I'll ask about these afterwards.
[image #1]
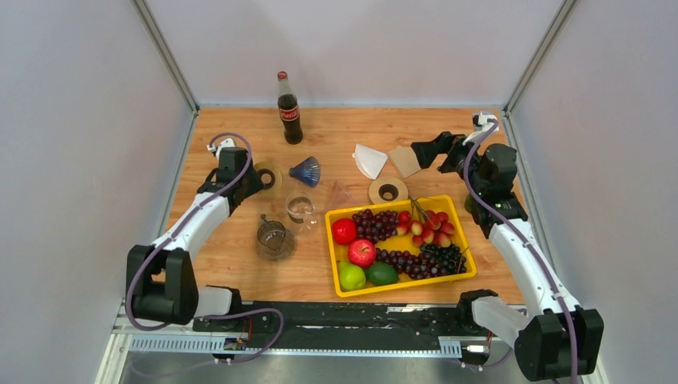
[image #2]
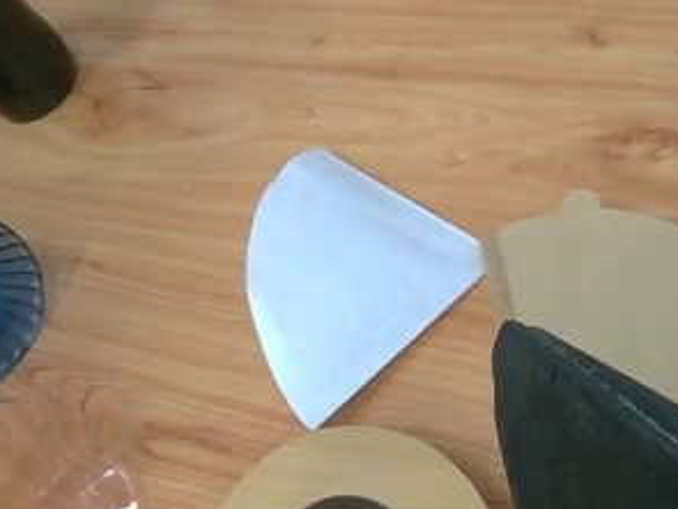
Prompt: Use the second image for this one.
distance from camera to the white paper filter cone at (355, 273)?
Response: 46.4 cm

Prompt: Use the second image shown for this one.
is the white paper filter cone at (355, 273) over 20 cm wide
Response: no

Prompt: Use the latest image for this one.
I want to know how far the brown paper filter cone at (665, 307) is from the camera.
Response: 39.2 cm

